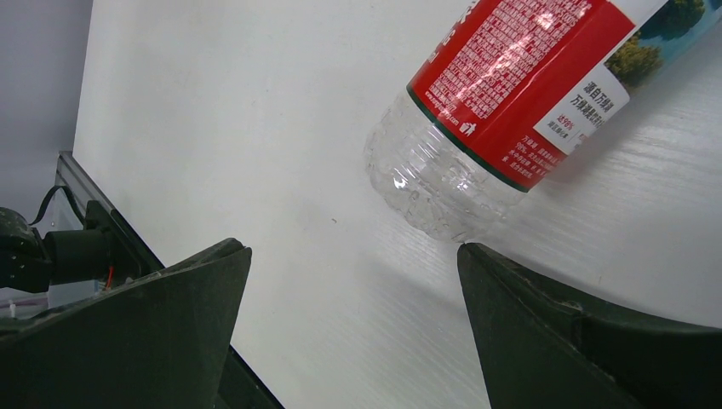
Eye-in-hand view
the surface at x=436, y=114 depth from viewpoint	12.3 cm
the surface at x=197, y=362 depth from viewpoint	10.4 cm
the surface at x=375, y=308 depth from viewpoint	21.4 cm
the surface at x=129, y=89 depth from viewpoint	44.9 cm
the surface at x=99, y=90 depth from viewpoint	52.0 cm
